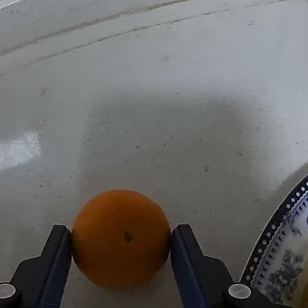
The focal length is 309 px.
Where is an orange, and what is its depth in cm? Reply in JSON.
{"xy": [120, 239], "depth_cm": 10.8}
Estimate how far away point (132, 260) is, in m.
0.108
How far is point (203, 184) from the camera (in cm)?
15.1
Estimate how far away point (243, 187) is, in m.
0.147
